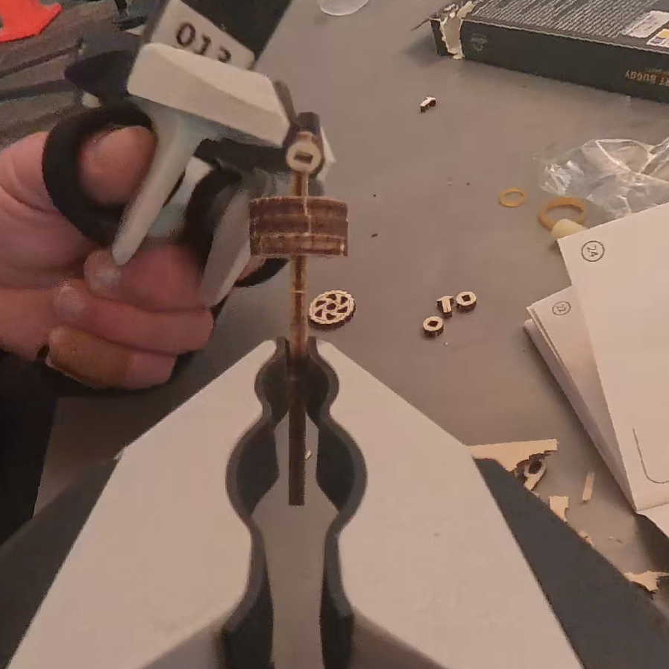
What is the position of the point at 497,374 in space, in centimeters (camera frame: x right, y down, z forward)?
(6.2, 1.7, 23.8)

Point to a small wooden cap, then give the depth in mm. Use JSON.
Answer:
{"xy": [309, 154], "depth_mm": 136}

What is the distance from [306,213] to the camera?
0.13 meters

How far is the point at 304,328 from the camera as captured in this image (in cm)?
13.4

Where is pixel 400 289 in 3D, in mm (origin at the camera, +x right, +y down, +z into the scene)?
(29, -19, 283)

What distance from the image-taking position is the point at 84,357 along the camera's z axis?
0.708 ft

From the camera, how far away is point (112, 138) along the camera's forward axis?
175 mm

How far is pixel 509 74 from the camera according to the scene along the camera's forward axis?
0.39 meters

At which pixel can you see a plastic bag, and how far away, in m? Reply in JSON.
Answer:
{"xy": [628, 165], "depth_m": 0.295}

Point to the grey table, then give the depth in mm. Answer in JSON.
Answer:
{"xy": [433, 89], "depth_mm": 401}

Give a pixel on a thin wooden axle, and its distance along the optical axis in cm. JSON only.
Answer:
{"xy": [298, 305], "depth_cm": 13.3}

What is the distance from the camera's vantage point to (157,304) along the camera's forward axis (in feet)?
0.70

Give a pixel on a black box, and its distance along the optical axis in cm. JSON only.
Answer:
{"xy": [643, 19], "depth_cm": 34.1}

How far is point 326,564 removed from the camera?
0.07 m

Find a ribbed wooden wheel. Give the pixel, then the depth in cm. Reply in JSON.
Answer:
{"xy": [298, 227], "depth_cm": 12.7}

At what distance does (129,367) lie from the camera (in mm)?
223
